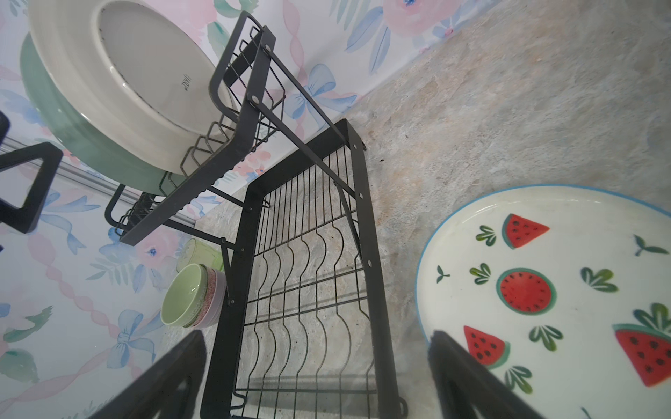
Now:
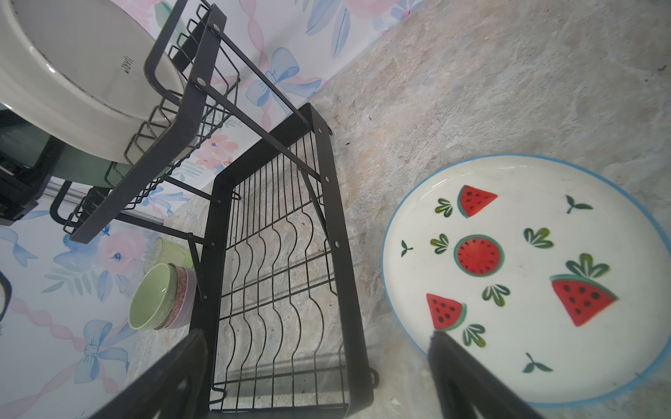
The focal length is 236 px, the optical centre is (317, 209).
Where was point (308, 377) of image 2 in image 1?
[331, 397]
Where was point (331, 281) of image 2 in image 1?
[362, 299]
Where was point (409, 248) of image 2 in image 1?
[445, 275]
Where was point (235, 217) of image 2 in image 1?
[264, 225]
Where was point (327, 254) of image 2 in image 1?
[358, 271]
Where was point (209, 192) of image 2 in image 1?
[241, 199]
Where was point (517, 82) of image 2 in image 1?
[576, 107]
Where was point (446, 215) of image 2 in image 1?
[488, 243]
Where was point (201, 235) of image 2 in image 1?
[232, 240]
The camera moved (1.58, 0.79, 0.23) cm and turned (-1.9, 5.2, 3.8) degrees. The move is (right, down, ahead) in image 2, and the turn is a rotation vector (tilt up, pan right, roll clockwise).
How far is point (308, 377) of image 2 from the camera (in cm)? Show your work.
In image 1: (331, 397)
Lens distortion: small, but non-square pixels can throw off triangulation
Estimated depth ≈ 30.0 cm
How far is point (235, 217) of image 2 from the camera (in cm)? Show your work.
In image 1: (264, 225)
Lens distortion: small
With the camera's turn undone = (264, 225) rotated by (1.9, -5.2, -3.8) degrees = (242, 222)
Parallax in x = 242 − 235 = 7 px, too small to triangulate
Estimated depth ≈ 51.6 cm
